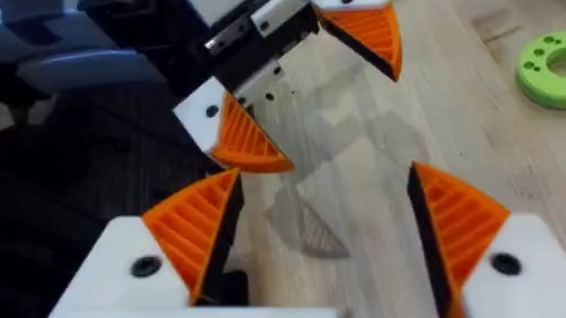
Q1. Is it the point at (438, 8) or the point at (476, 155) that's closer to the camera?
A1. The point at (476, 155)

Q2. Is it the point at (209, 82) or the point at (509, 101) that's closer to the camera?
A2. The point at (209, 82)

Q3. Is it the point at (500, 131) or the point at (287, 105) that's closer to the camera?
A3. The point at (500, 131)

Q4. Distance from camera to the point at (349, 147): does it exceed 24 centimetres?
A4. Yes

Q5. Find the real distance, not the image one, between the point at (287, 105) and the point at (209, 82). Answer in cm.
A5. 21.2 centimetres

